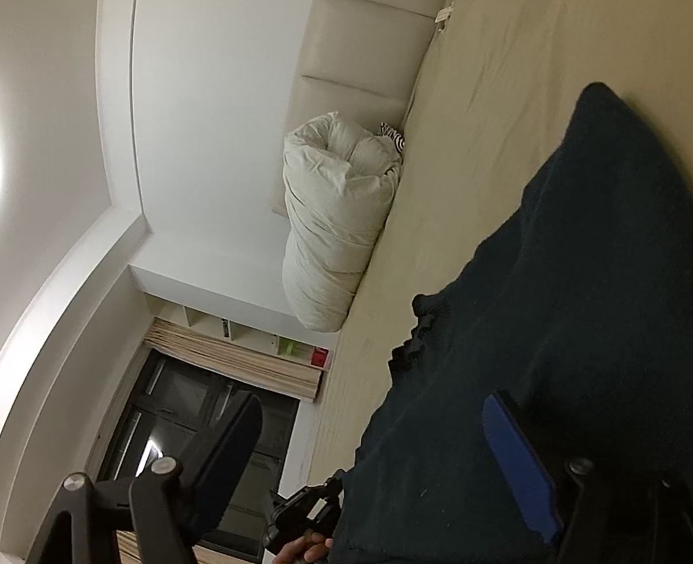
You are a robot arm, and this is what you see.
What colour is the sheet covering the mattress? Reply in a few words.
Beige or yellowish tan.
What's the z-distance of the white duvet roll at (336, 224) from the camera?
1.13 metres
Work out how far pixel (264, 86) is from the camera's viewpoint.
1.65 metres
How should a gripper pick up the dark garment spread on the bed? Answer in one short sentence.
Pinch a raised fold or edge of the fabric and lift it gently.
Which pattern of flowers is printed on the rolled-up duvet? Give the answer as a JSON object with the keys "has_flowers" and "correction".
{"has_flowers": false, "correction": "The rolled-up duvet is plain, with no flowers printed on it."}
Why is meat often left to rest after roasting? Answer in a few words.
To help it keep its juices.
